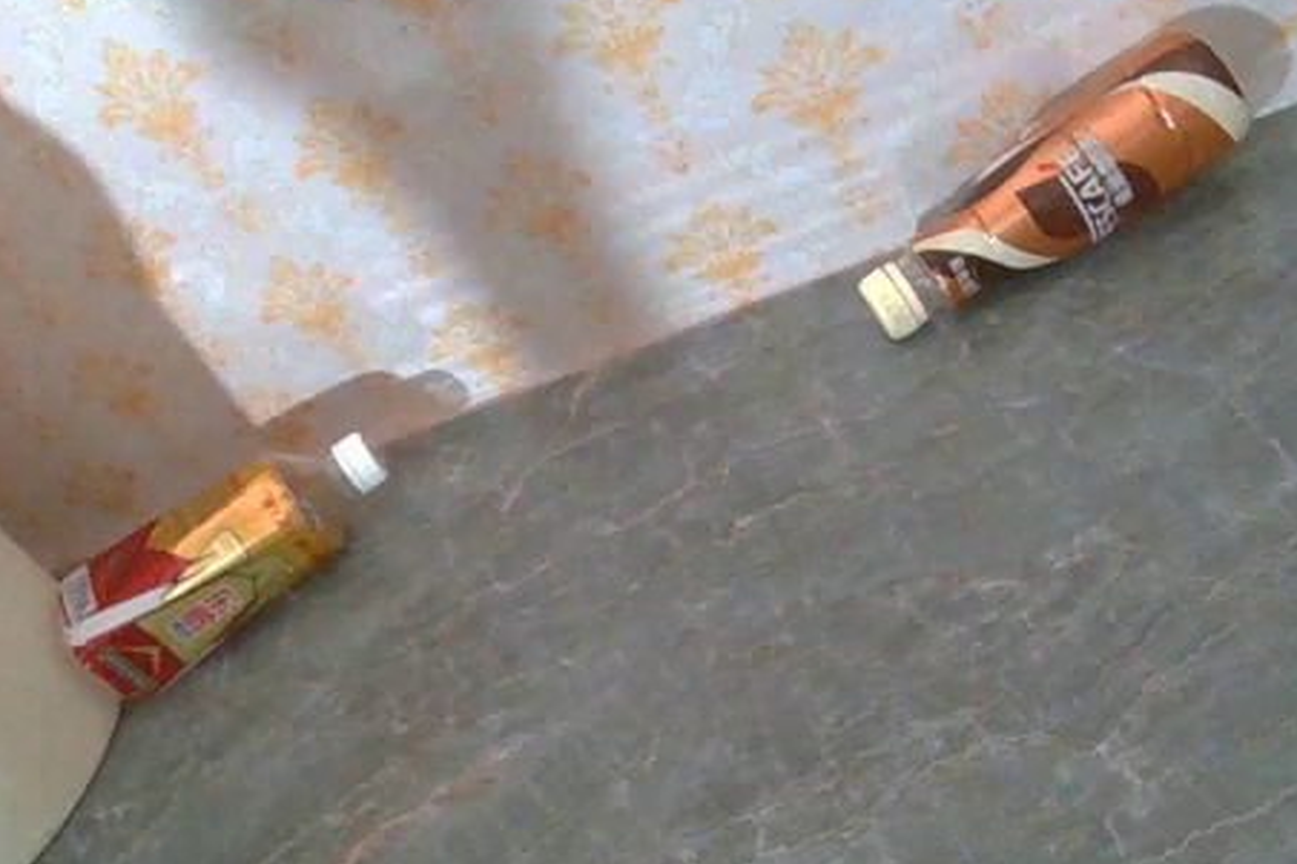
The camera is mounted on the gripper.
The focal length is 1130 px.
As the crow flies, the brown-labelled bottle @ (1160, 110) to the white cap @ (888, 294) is 13 centimeters.
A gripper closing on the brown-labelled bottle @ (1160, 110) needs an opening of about 6 centimeters.
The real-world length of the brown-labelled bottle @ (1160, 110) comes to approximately 21 centimeters.
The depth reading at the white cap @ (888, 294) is 49 centimeters.
